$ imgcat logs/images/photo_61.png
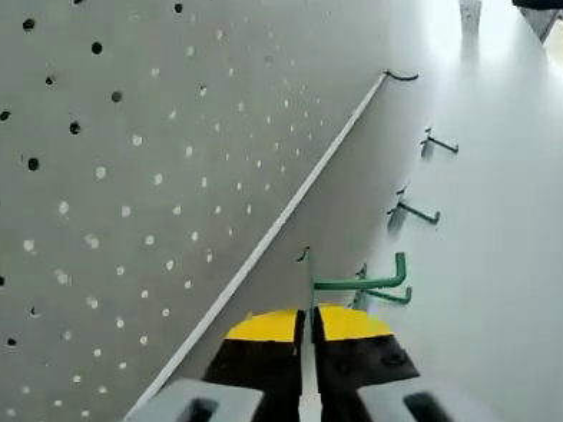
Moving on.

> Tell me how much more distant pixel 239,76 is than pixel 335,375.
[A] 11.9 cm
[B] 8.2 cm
A
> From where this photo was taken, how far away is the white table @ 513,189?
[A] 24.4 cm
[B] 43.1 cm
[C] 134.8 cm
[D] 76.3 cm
A
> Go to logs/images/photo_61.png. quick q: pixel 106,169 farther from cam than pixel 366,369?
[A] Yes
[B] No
A
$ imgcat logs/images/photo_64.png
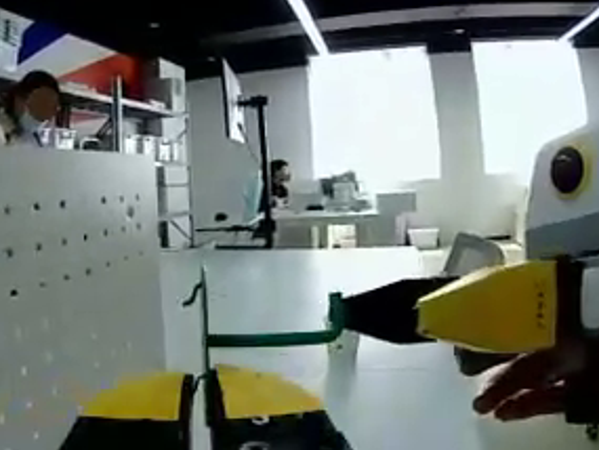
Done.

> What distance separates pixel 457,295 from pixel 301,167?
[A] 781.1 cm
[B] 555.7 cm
B
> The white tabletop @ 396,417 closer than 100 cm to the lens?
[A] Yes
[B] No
A
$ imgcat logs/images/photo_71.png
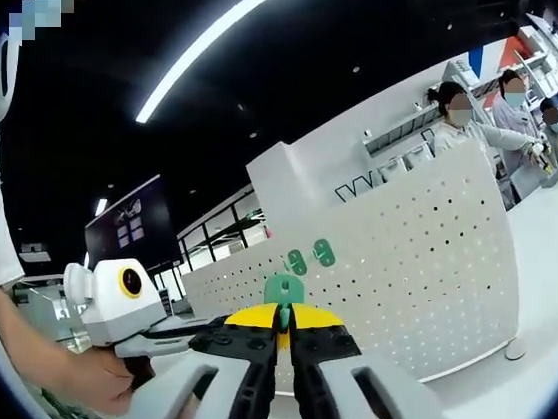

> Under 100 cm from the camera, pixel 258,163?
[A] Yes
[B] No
B
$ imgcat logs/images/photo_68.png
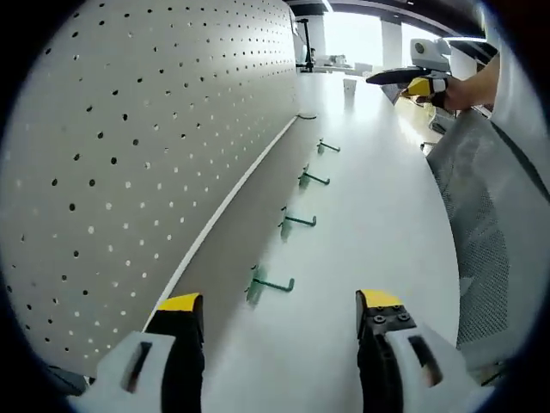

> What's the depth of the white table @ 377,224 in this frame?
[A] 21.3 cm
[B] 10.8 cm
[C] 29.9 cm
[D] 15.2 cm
A
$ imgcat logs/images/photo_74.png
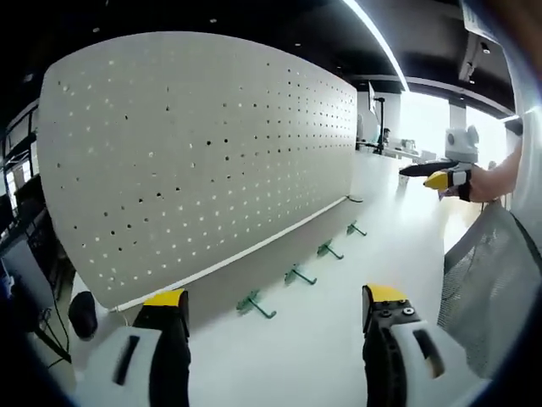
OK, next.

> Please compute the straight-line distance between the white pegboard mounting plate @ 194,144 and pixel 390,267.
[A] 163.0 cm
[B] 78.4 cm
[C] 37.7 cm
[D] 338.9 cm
C
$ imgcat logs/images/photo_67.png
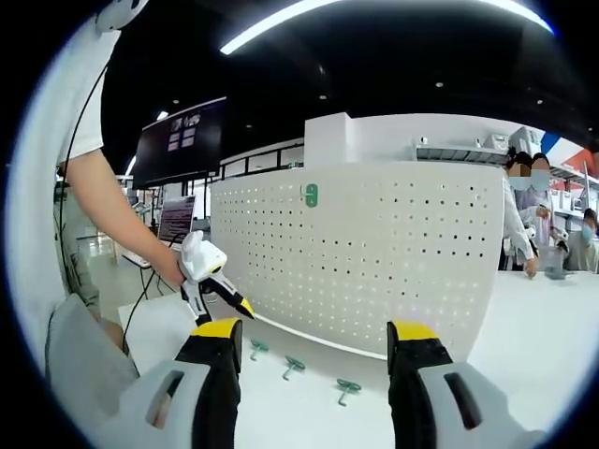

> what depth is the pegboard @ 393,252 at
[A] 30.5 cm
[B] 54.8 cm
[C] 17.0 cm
A
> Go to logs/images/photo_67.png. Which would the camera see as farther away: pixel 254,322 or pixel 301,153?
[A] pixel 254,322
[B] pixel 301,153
B
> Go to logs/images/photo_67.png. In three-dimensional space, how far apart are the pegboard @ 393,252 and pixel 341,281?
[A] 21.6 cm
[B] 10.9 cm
B
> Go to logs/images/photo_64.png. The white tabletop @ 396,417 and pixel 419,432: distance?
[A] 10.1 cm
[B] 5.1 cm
B
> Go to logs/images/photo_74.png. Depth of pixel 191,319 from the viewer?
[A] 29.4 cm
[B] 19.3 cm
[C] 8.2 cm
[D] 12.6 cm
B
